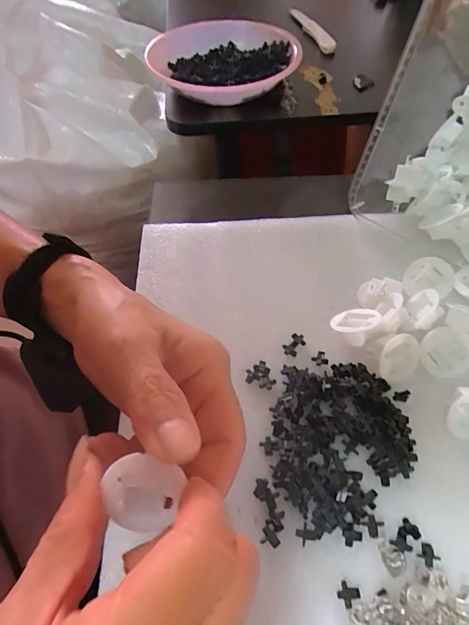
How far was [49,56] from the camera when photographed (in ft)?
1.627

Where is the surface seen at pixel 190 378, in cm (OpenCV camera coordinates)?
(-2.0, 3.0, 17.4)

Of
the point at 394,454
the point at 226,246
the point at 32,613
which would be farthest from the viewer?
the point at 226,246

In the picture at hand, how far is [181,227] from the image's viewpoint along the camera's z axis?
33.7cm

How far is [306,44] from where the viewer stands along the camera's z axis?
1.953 ft

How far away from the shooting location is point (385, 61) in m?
0.471

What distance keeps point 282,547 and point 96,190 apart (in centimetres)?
42.7

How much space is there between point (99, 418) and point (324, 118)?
42.9 cm

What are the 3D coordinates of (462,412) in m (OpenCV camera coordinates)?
(0.133, 0.059, 0.222)

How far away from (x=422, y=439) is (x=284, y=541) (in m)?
0.101

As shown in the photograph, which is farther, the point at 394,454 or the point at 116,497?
the point at 394,454

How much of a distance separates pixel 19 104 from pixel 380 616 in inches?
21.50

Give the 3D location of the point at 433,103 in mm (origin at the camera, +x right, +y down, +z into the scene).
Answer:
(251, -263, 478)

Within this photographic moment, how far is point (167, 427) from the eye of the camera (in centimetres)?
14.3

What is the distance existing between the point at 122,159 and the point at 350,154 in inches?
12.47

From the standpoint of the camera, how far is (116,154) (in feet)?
1.528

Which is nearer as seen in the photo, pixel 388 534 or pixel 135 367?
pixel 135 367

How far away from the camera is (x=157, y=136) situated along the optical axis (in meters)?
0.484

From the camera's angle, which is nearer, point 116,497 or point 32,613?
point 32,613

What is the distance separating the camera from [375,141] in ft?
0.952

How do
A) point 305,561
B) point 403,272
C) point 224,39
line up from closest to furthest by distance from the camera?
point 305,561
point 403,272
point 224,39

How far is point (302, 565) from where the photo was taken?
19.1 cm

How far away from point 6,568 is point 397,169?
0.427 m
